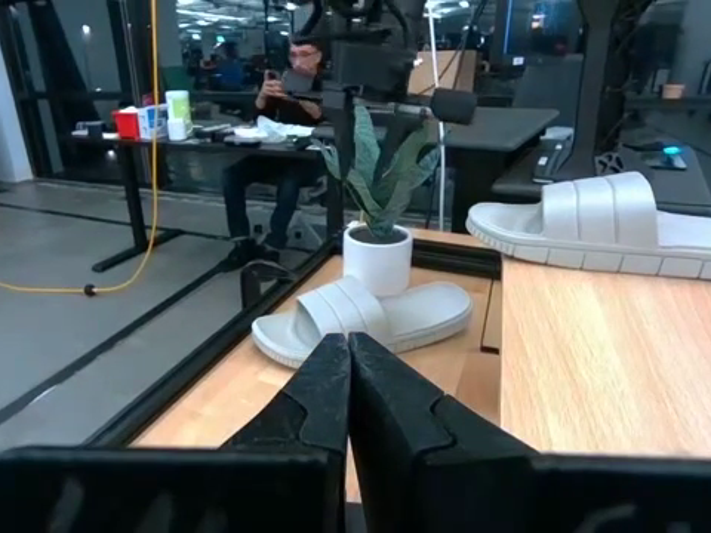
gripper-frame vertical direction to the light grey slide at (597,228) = down
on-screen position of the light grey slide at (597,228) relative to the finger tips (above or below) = above
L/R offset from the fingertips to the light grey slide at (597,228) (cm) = 21.3 right
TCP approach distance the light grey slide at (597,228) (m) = 0.256
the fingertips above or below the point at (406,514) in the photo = above
